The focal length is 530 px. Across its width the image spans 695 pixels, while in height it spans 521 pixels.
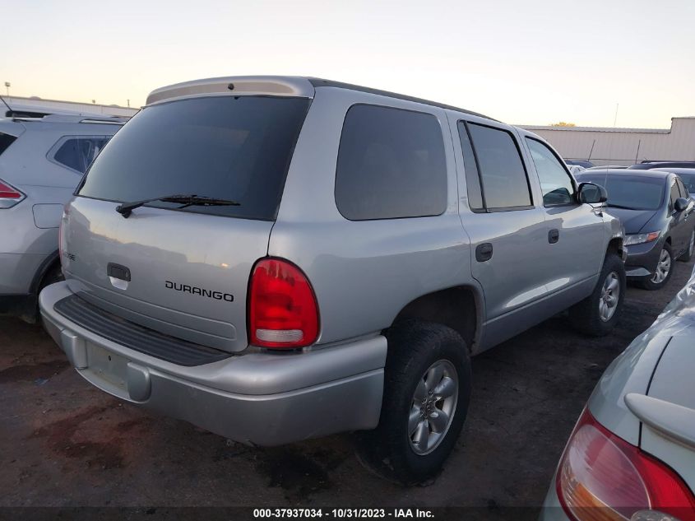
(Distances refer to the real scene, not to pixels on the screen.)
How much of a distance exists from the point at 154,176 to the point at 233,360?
0.99 metres

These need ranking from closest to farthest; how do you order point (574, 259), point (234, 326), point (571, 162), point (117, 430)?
point (234, 326) → point (117, 430) → point (574, 259) → point (571, 162)

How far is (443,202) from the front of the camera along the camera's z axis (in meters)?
2.68

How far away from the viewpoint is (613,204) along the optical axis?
7055 mm

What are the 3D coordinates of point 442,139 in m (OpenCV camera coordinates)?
(0.50, -0.64, 2.79)

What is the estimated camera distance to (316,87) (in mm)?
2232

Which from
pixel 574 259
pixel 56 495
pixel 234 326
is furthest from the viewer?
pixel 574 259

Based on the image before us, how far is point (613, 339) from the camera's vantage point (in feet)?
15.7

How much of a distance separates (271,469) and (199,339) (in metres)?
0.95

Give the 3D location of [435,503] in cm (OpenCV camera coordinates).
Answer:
(41, 112, 245)

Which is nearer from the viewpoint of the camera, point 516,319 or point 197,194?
point 197,194

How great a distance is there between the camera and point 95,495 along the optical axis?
2.39 m

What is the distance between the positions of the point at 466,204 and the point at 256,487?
1763 millimetres

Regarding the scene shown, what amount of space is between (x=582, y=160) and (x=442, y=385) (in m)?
29.8

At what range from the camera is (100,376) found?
7.72 ft

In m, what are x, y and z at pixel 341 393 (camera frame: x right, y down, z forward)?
(-0.02, 0.52, 2.06)

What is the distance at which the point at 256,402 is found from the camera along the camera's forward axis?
1879 mm

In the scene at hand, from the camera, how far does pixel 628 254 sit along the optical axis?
6402mm

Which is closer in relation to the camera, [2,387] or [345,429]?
[345,429]

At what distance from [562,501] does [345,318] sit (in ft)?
3.22

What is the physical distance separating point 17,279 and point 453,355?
2943 mm

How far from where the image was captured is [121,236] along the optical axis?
227cm

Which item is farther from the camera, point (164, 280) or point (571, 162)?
point (571, 162)
